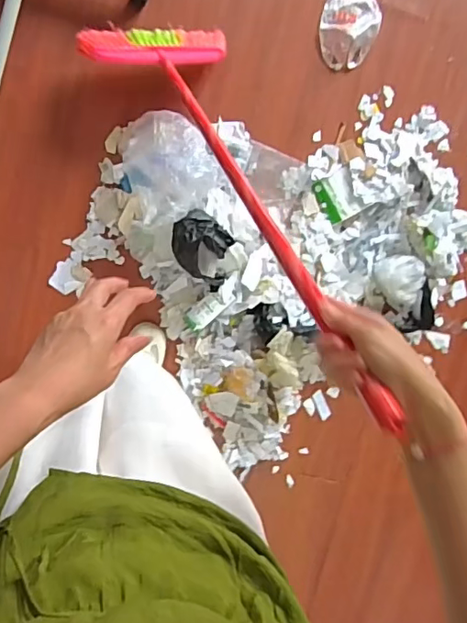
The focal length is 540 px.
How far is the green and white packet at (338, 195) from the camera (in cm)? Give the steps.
Opposite edges: (331, 170), (353, 218)
True size ≈ 12.6 cm
Size in the image = √((353 − 331)² + (218 − 170)²) = 53 px
Distance = focal length × true size ÷ size in the image = 540 × 12.6 ÷ 53 = 128.4 cm
